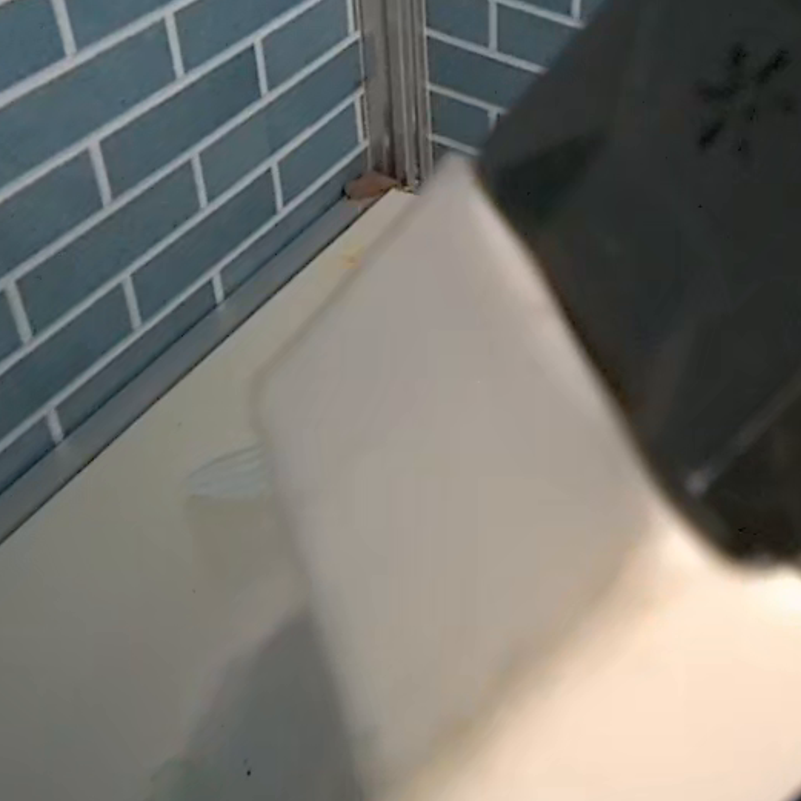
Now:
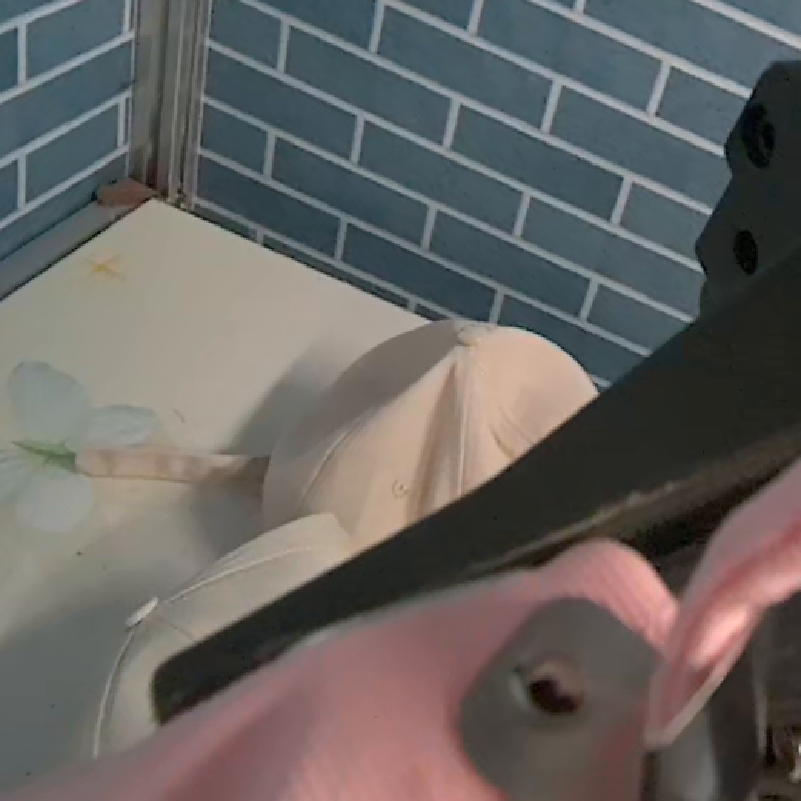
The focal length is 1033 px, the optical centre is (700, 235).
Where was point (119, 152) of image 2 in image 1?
[360, 148]
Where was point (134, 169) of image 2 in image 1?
[376, 162]
